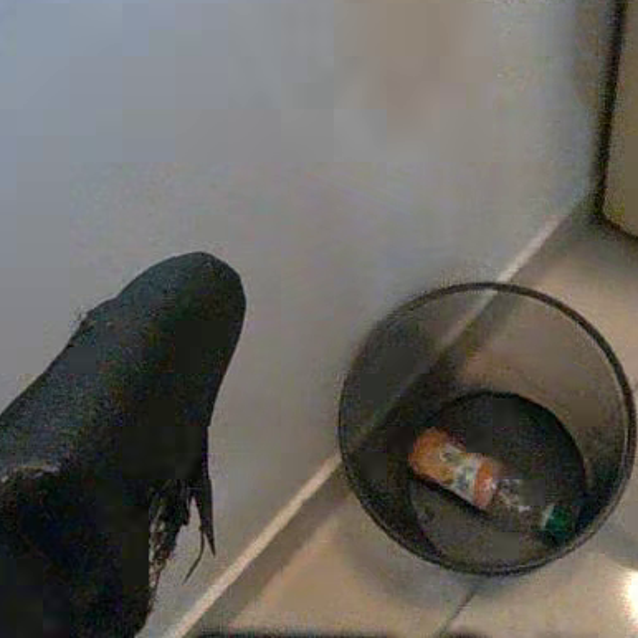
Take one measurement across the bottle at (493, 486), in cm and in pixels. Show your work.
Physical span ≈ 5.6 cm
Endpoints: (479, 510), (505, 467)
Apparent span = √((505 − 479)² + (510 − 467)²) = 50 px
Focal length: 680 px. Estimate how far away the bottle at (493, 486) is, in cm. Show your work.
Distance from the camera = focal length × physical span / apparent span = 680 × 5.6 / 50 = 76.2 cm
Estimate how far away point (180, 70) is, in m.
0.336
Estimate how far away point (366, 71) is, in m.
0.437
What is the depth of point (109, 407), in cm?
6.6
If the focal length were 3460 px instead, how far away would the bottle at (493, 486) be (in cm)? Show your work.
Distance from the camera = focal length × physical span / apparent span = 3460 × 5.6 / 50 = 387.5 cm
